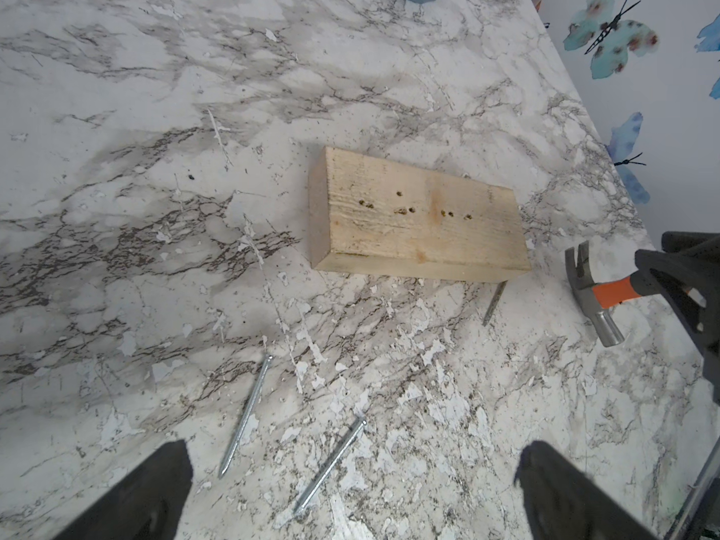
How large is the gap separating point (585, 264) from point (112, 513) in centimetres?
43.0

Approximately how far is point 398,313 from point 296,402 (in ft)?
0.345

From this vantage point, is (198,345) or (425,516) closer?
(198,345)

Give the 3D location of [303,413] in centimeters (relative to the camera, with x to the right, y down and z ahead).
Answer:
(-3.8, 9.0, 22.8)

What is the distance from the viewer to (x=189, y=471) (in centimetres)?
9.6

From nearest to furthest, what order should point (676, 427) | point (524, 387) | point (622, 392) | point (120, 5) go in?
1. point (120, 5)
2. point (524, 387)
3. point (622, 392)
4. point (676, 427)

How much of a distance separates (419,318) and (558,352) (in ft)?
0.571

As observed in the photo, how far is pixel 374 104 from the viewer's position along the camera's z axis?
33.6 cm

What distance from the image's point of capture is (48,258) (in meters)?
0.186

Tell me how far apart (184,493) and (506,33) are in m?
0.618

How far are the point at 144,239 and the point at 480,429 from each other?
289 millimetres

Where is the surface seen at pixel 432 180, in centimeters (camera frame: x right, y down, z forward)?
(6.2, -7.1, 28.9)

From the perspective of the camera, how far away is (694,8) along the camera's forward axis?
48.7cm

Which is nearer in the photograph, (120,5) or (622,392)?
(120,5)

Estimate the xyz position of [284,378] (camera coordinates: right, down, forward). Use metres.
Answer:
(-0.051, 0.069, 0.228)

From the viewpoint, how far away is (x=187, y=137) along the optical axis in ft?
0.789

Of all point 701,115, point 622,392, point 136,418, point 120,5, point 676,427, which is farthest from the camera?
point 701,115

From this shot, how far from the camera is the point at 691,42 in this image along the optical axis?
49.7cm

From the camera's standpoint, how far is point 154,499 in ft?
0.254

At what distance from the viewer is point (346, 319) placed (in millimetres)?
261

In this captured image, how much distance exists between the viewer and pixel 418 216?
269 millimetres

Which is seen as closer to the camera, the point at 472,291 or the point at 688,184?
the point at 472,291

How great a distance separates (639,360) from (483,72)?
1.272 ft
